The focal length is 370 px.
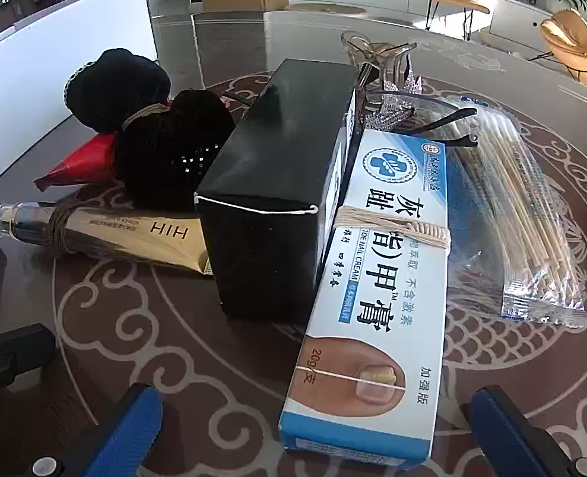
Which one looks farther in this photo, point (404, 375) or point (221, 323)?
point (221, 323)

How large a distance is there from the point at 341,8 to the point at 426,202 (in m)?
2.93

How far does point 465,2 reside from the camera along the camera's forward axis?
1.92m

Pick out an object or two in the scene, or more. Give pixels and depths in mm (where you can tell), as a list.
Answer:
- tube [112, 231]: 145 mm
- blue-white nail cream box [379, 302]: 104 mm
- clear hair clip [379, 53]
- black box [272, 190]: 91 mm

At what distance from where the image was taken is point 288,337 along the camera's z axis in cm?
12.3

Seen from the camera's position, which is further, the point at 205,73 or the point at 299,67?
the point at 205,73

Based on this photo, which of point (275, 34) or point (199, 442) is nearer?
point (199, 442)

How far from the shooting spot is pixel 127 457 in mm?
77

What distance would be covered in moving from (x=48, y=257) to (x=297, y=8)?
292.9cm

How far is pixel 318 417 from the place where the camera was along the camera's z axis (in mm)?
84

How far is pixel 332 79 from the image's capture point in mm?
138

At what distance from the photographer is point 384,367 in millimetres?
91

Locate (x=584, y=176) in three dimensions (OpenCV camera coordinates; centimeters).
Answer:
(19.6, -4.9, 18.8)

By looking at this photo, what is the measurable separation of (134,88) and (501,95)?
11.21 inches

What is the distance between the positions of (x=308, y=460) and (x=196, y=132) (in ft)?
0.47

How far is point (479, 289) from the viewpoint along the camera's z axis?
0.431 feet

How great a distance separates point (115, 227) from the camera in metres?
0.15

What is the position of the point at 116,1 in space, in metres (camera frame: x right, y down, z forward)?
(-0.170, -0.232, 0.265)
